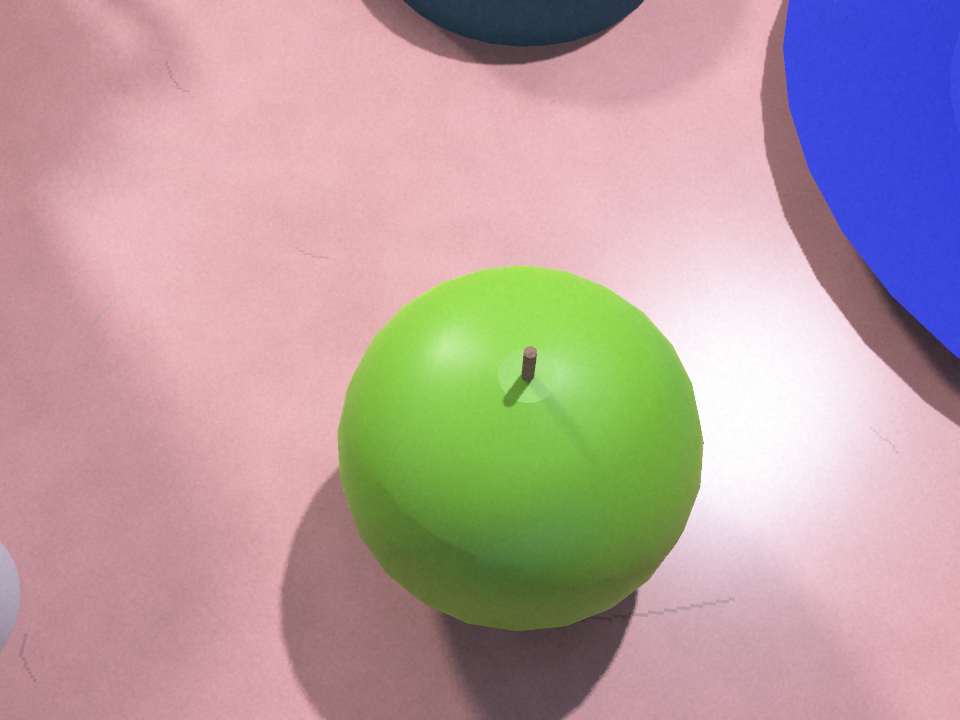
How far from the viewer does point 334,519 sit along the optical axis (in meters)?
0.284

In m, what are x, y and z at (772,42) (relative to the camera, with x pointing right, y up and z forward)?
(0.089, 0.097, 0.351)

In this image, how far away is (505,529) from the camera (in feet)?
0.712

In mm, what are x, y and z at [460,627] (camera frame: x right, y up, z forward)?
(-5, -63, 273)

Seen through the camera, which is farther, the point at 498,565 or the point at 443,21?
the point at 443,21

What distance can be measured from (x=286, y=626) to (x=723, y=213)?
6.44 inches

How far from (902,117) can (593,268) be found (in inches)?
3.93

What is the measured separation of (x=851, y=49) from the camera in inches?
13.18

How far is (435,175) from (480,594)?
0.469ft

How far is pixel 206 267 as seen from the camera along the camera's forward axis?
31.5 centimetres

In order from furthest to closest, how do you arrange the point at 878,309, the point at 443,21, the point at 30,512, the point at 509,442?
the point at 443,21
the point at 878,309
the point at 30,512
the point at 509,442

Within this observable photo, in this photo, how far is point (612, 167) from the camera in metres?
0.330

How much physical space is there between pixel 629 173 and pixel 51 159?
0.166m

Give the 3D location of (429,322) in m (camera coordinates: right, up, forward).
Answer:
(-0.010, 0.008, 0.232)

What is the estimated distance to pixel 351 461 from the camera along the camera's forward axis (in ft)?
0.771

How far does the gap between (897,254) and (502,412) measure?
0.461 feet

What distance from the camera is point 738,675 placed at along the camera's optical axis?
0.881ft

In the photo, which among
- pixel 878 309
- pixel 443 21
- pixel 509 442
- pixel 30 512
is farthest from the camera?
pixel 443 21

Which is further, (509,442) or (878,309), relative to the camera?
(878,309)

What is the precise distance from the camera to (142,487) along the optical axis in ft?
0.941

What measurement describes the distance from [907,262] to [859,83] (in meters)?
0.061

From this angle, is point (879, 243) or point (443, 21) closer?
point (879, 243)

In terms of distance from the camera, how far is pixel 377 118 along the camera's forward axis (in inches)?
13.27
